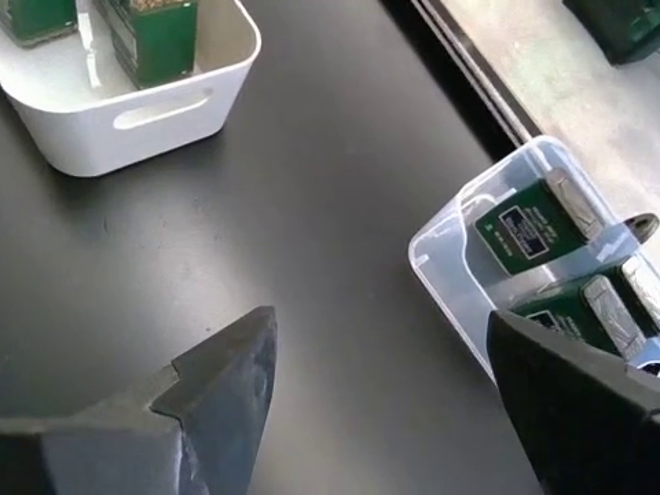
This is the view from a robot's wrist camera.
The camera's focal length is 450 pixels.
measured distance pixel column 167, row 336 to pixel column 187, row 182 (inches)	4
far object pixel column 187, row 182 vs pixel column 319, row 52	pixel column 319, row 52
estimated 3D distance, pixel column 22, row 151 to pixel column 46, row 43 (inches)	3
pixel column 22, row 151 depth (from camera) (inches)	11
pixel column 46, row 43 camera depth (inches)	12
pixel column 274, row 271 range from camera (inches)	12
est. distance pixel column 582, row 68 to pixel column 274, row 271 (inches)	93
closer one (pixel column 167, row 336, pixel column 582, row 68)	pixel column 167, row 336
